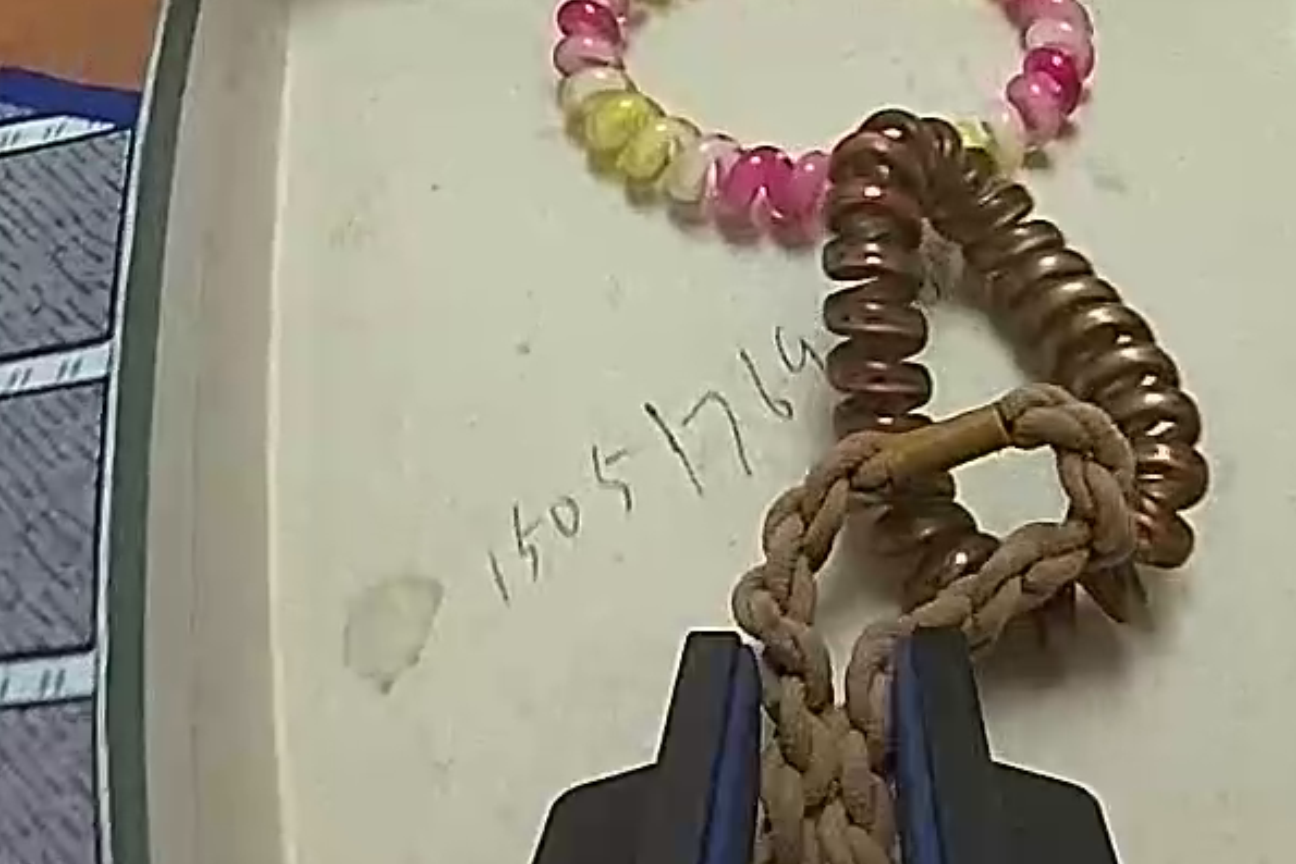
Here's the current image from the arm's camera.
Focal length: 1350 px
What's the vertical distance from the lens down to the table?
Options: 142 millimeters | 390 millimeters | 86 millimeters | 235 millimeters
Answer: 142 millimeters
